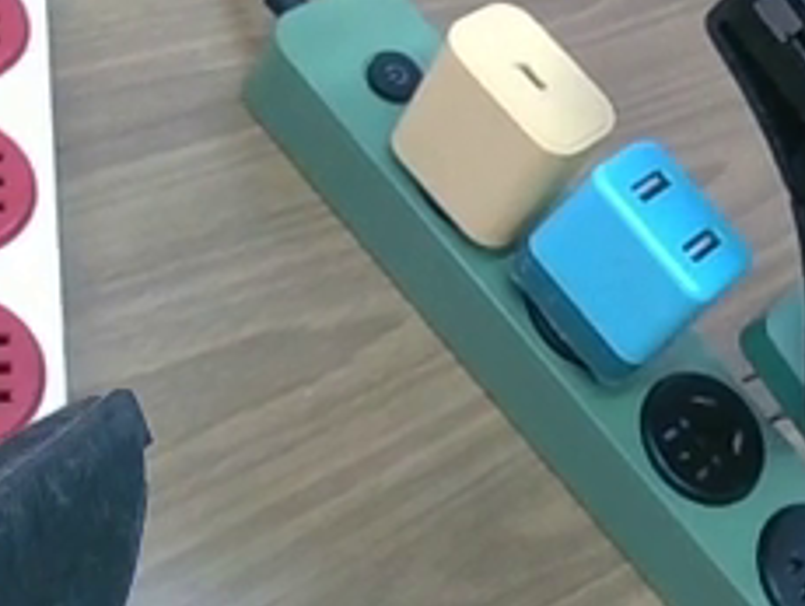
Operator: Can you estimate how wide the plug at column 631, row 257 actually is? Use millimeters. Number only.
Robot: 48
Operator: What's the depth to the green power strip at column 313, row 99? Use millimeters. Number only.
Robot: 356
Operator: Kindly provide the distance between the green power strip at column 313, row 99 and the plug at column 631, row 257. Use millimeters. Number only.
Robot: 100
